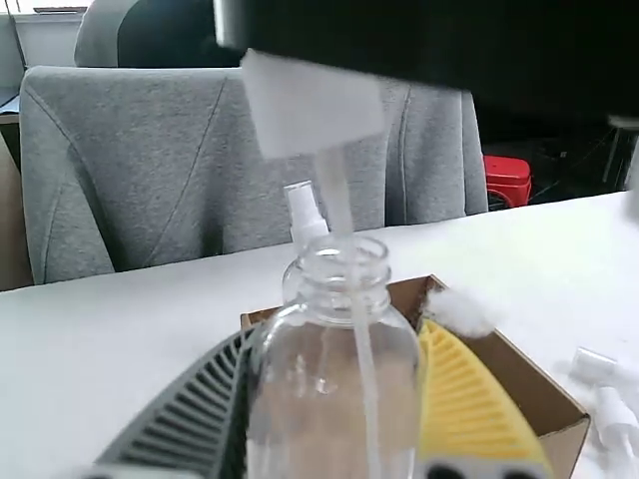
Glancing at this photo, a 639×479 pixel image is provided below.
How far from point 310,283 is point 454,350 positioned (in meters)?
0.038

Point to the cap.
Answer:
(311, 100)

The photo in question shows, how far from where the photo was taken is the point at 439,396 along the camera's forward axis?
96mm

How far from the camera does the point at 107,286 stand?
0.458 meters

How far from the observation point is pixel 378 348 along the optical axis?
105mm

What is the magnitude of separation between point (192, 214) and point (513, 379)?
35.0 centimetres

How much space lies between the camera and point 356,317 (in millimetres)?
104

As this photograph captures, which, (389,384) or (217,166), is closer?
(389,384)

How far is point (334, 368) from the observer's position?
4.07 inches

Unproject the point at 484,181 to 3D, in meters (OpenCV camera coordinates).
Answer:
(0.208, -0.075, 0.572)

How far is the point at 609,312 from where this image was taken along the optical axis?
1.284 feet

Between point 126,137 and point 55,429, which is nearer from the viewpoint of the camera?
point 55,429

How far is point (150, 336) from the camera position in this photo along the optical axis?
1.259 ft

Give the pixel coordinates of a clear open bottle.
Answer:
(319, 379)

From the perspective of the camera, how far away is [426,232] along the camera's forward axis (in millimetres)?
544

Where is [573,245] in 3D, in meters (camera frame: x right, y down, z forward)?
(0.280, 0.006, 0.502)

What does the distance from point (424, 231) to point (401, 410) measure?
458 mm

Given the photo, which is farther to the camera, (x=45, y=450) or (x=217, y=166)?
(x=217, y=166)

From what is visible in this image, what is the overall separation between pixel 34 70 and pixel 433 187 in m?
0.429
